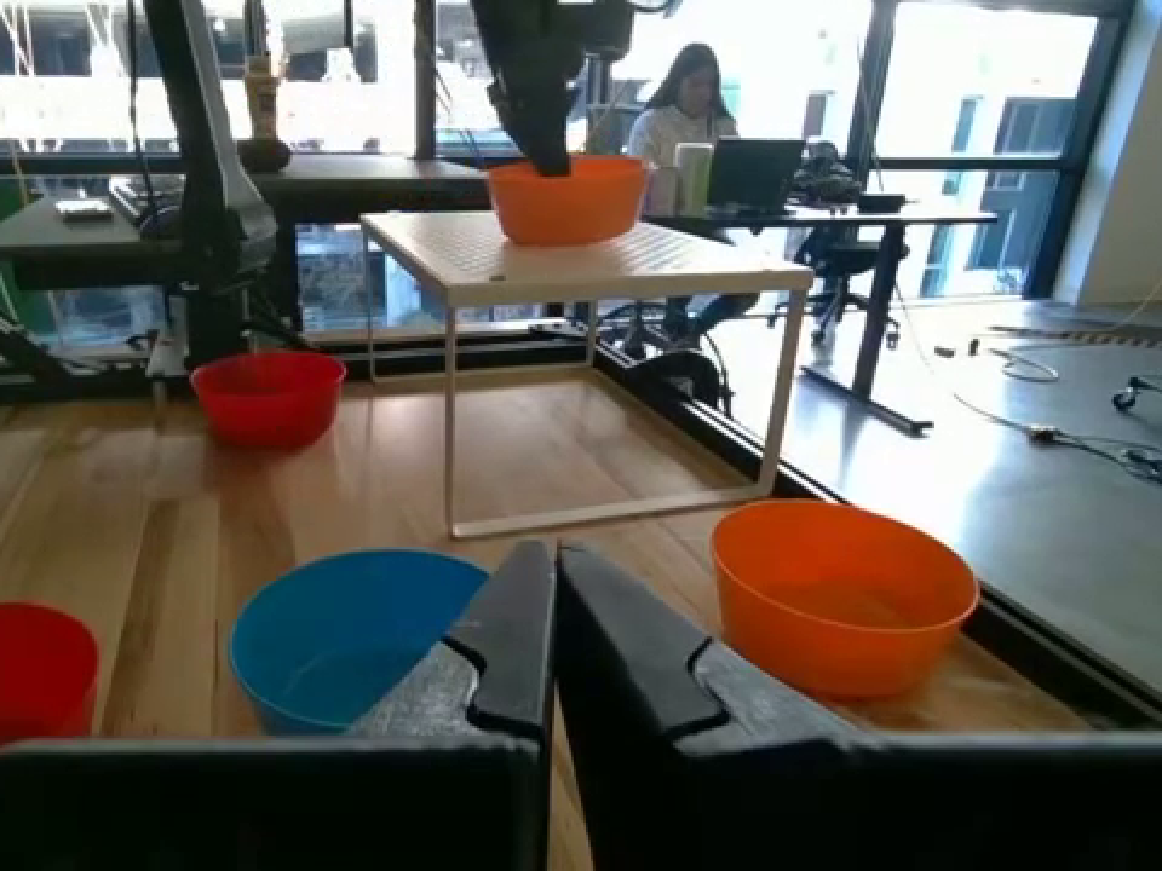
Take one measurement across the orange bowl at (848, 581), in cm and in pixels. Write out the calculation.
Real span ≈ 11.1 cm
Edge pixels: (710, 535), (944, 652)
Span in pixels = √((944 − 710)² + (652 − 535)²) = 262 px
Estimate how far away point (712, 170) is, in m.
2.50
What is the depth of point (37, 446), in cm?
60.6
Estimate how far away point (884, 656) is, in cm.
32.9
